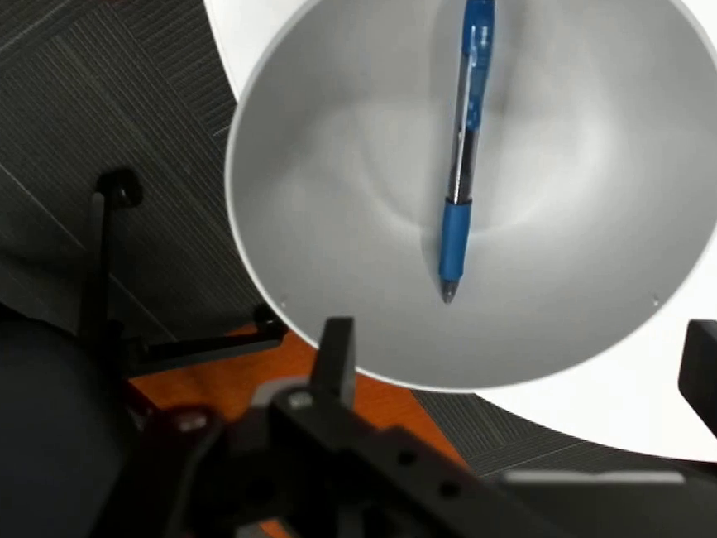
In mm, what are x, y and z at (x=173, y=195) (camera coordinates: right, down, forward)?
(-377, -150, 1277)

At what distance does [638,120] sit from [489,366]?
11.7 centimetres

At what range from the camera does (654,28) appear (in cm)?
18.8

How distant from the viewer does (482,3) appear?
0.711 ft

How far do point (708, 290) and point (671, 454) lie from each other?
0.13m

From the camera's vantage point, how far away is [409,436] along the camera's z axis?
0.316 feet

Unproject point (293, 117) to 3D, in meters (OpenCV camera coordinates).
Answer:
(-0.024, -0.056, 0.227)

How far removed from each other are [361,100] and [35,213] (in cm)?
126.6

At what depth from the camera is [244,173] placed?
218 millimetres

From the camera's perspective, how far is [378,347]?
0.834 ft

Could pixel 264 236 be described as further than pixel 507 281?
No

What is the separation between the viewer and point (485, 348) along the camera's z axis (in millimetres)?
263

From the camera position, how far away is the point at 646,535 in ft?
0.27

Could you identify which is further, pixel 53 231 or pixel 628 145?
pixel 53 231

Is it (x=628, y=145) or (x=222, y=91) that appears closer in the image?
(x=628, y=145)

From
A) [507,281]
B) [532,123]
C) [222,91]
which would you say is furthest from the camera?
[222,91]

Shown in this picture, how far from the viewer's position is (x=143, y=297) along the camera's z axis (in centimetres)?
142.1

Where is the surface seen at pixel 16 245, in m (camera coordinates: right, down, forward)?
(-0.732, -0.050, 1.364)

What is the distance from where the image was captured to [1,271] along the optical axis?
140.2 cm

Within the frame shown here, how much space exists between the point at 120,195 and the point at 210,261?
8.91 inches

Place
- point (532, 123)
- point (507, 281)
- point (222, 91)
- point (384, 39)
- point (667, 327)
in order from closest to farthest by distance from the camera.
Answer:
point (384, 39) < point (532, 123) < point (507, 281) < point (667, 327) < point (222, 91)

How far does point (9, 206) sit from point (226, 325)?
0.51 metres

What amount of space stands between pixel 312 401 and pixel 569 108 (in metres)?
0.18
